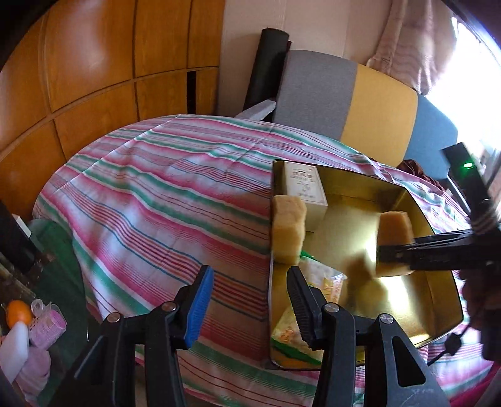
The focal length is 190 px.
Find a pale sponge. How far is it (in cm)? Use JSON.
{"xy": [288, 229], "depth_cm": 17.3}
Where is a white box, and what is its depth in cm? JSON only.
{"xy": [304, 191], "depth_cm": 23.4}
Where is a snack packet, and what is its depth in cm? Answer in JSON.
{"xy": [290, 331], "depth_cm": 13.8}
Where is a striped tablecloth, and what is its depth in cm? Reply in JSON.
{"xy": [157, 200], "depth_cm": 27.7}
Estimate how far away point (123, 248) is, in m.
0.207
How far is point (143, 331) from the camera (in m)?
0.061
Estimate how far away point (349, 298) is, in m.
0.189
